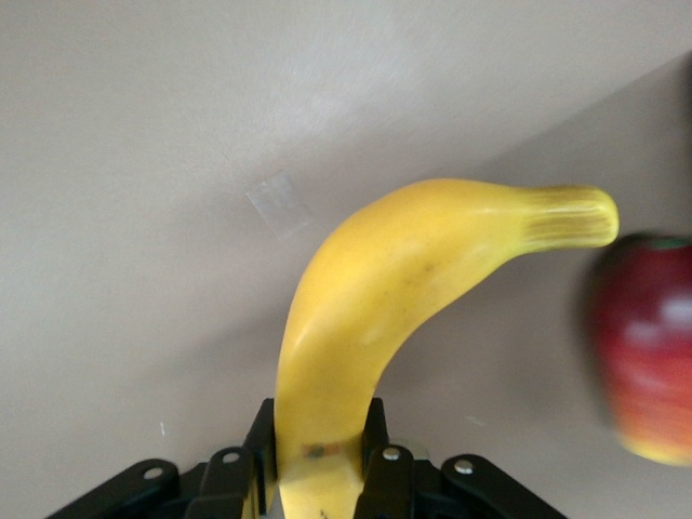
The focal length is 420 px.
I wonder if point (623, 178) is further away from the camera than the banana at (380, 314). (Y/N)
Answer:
Y.
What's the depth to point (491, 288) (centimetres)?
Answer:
23.5 cm.
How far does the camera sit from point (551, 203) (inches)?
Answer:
Depth: 5.0 in.
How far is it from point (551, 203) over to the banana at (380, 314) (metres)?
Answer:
Roughly 0.063 m.
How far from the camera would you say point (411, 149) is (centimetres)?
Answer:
About 21.3 cm from the camera.
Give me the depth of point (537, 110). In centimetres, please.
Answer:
The camera is 20.7 cm from point (537, 110).
